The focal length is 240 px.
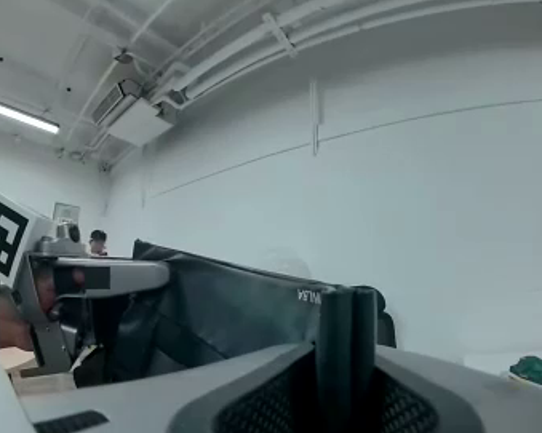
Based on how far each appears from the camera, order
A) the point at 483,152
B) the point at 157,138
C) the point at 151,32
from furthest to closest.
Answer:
the point at 157,138 > the point at 151,32 > the point at 483,152

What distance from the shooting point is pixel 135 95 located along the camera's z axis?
8.528ft

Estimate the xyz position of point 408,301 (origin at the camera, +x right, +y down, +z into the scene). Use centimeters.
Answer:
(75.1, 47.8, 114.8)

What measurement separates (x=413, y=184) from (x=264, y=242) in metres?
1.163

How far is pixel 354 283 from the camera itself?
1.378 metres

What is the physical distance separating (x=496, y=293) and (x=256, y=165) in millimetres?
1989

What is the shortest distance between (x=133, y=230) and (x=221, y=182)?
2.083 metres

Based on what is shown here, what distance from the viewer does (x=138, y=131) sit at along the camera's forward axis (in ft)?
10.450

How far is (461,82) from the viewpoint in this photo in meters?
1.172

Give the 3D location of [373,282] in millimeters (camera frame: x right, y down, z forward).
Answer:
(595, 391, 1303)

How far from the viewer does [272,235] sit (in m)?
1.862

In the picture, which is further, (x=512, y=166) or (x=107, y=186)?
(x=107, y=186)

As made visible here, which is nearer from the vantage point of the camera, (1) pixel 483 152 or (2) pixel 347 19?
(1) pixel 483 152

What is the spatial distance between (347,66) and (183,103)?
5.618ft

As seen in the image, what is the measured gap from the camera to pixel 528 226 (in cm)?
80.7

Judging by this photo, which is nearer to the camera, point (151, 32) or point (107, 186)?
point (151, 32)

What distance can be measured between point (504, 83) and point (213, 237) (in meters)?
2.614

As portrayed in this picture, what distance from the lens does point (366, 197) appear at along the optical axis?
4.734ft

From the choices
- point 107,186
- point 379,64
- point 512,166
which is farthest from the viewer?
point 107,186

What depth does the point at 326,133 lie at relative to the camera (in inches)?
68.53

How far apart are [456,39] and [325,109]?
117.8cm

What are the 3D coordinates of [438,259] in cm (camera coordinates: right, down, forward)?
(90.2, 23.3, 109.0)

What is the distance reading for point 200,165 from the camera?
8.931 feet
